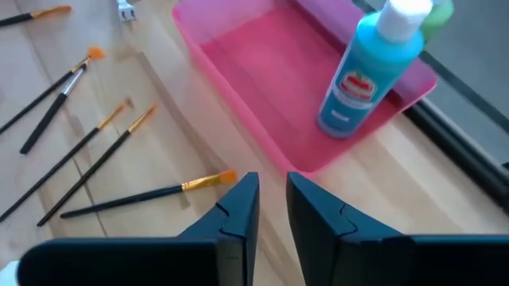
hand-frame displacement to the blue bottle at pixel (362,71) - 3 inches right, 1 inch up and 4 inches forward
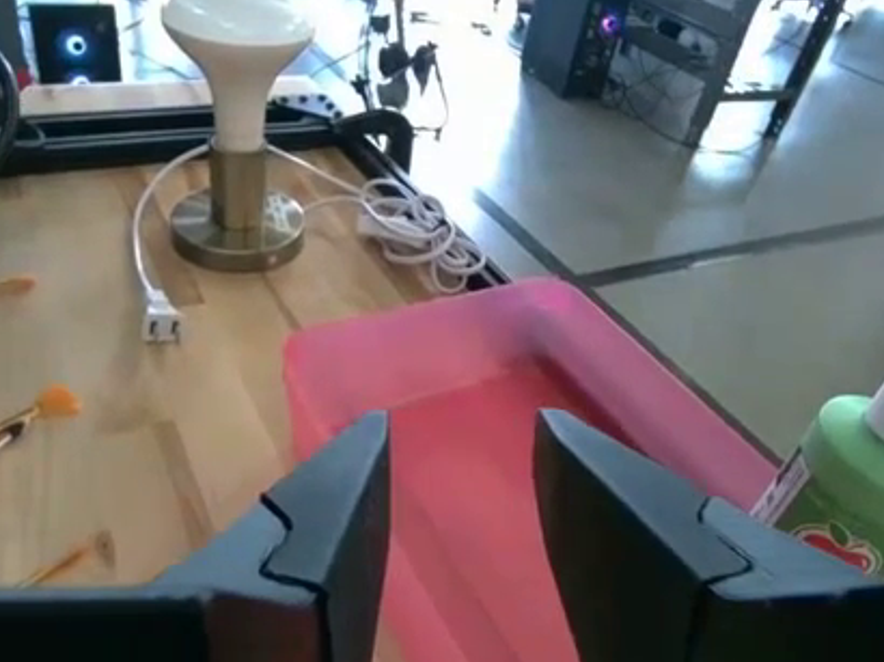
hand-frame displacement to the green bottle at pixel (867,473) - 6 inches right, 3 inches down and 4 inches forward
